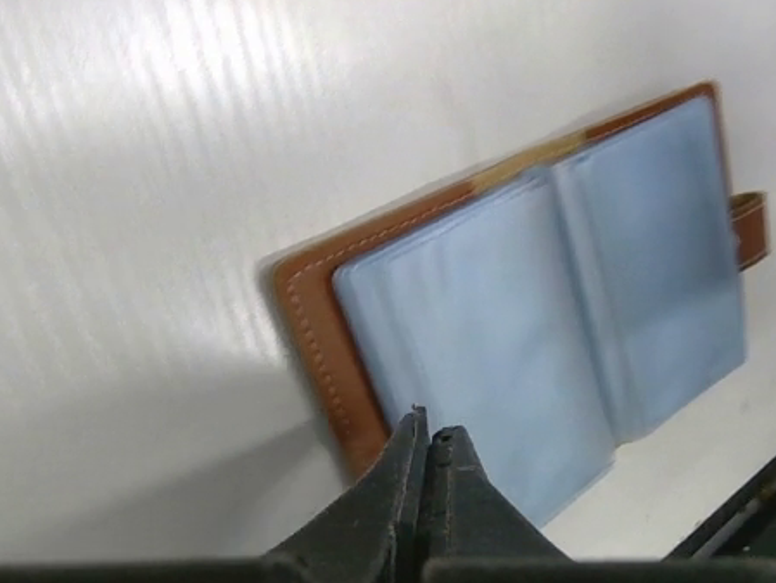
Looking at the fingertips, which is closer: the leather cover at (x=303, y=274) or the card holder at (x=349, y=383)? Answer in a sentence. Out of the leather cover at (x=303, y=274) and the card holder at (x=349, y=383), the TCP is closer to the card holder.
